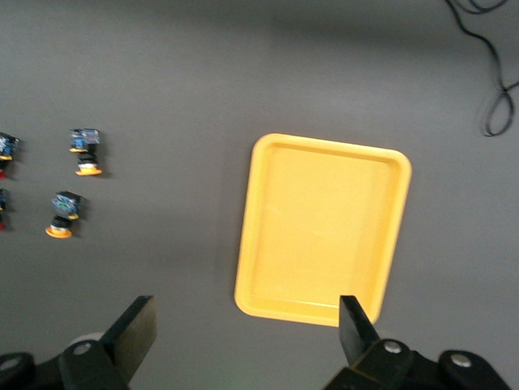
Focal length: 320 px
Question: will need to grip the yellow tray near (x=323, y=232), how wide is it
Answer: around 27.1 centimetres

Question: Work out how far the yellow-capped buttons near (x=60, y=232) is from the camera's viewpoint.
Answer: around 56.4 centimetres

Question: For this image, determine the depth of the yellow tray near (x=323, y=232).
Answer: around 57.6 centimetres

